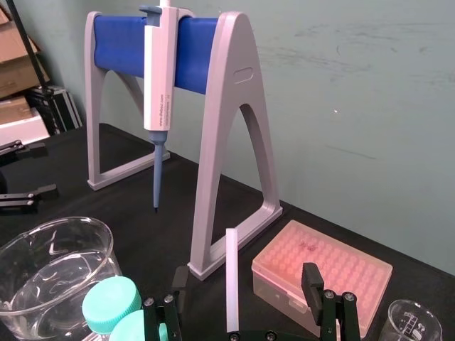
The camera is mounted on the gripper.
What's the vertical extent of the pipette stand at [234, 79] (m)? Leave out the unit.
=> 0.267
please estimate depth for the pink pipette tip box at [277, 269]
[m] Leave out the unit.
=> 0.278
